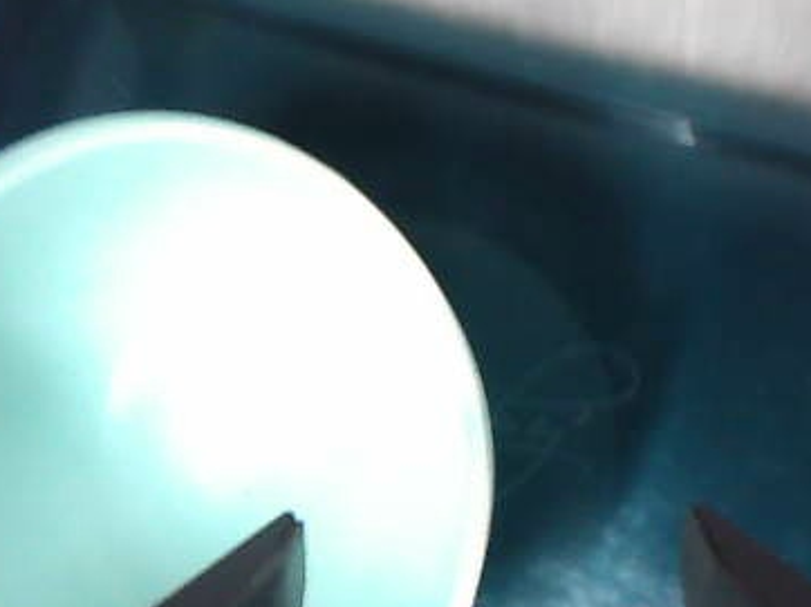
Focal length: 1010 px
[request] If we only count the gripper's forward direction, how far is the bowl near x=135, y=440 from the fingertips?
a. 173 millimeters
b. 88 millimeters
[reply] b
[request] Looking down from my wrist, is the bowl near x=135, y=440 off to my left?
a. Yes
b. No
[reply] a
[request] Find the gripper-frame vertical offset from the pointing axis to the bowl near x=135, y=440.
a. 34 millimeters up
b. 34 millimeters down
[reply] b
